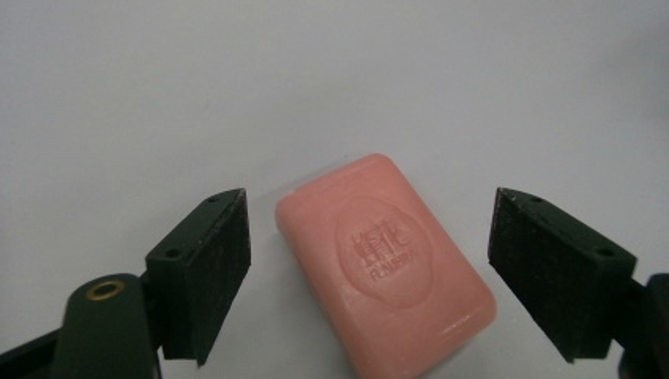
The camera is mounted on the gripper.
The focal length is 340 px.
In this picture, how far from the camera is the surface at (41, 54) (cm)? Around 19.6 centimeters
In this picture, how far from the camera is the surface at (183, 35) (cm)? Around 20.9 centimeters
In this picture, how far from the camera is the surface at (347, 262) (cm)? Around 11.8 centimeters
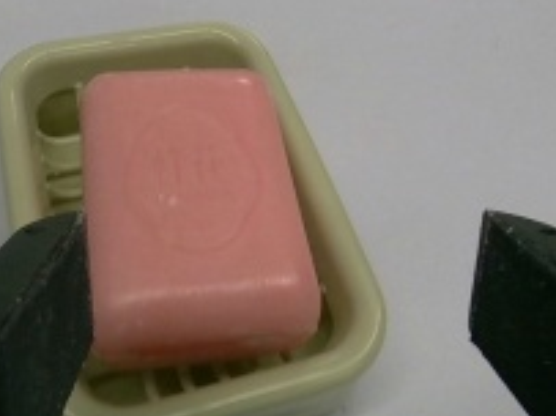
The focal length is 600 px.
In this picture, how far from the camera is the surface at (466, 368) (cm)? Around 17.9 centimeters
In this picture, how far from the camera is the surface at (431, 280) (cm)? Around 19.3 centimeters
In this picture, how far from the camera is the surface at (56, 398) (cm)? Around 8.0 centimeters
